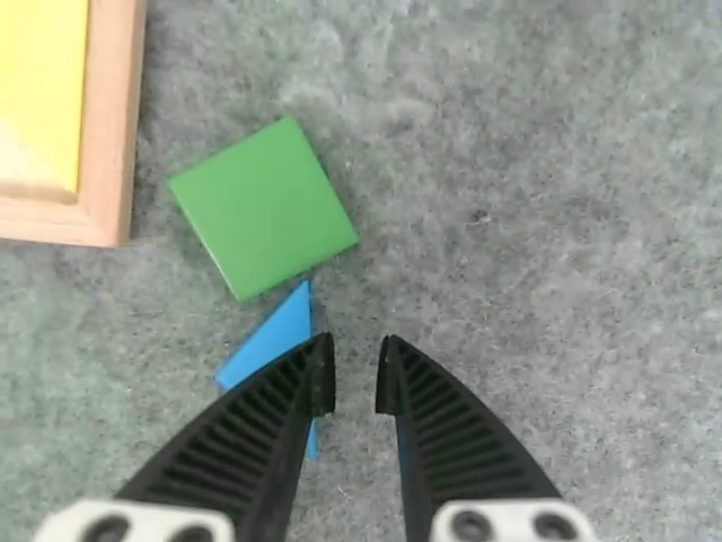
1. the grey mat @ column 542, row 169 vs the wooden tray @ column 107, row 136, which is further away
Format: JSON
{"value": "grey mat"}
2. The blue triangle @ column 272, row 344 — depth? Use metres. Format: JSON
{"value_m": 0.131}
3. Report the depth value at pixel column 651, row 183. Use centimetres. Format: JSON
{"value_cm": 14.9}
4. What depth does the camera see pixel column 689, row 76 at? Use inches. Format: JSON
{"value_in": 5.8}
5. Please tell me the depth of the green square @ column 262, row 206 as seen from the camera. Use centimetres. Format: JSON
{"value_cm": 12.7}
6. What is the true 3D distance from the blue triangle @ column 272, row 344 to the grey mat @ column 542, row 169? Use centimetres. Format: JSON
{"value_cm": 8.9}
